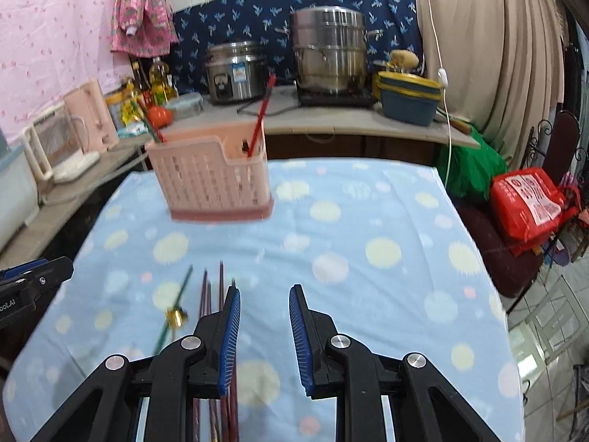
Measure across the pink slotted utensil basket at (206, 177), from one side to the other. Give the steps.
Actual size: about 15.8 cm
Edges: (203, 127), (215, 221)
Size in pixels = sqrt((215 - 203)^2 + (221 - 127)^2) = 95 px
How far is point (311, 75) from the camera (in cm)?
73.6
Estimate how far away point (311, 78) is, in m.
0.75
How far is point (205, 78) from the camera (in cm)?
113.4
